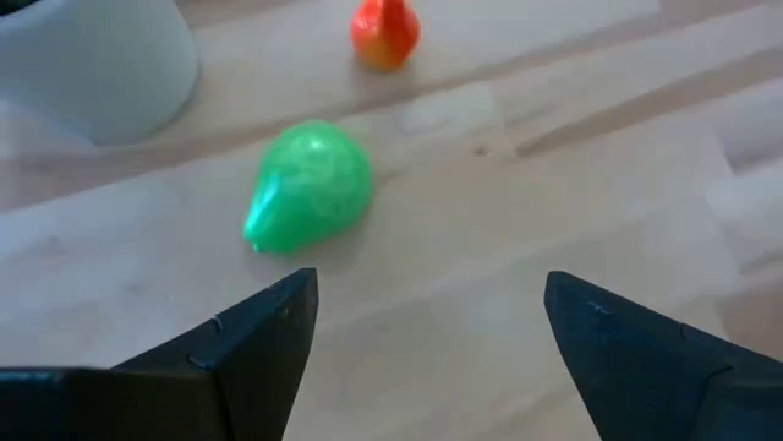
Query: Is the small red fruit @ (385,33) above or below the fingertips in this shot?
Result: Above
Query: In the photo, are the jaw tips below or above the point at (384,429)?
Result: Above
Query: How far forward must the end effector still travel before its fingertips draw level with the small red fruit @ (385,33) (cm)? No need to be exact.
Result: 9 cm
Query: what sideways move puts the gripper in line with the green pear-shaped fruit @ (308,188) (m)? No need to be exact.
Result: Left by 0.04 m
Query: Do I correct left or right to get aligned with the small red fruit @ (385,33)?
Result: Left
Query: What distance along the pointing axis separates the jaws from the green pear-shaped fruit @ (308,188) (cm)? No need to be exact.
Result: 6 cm
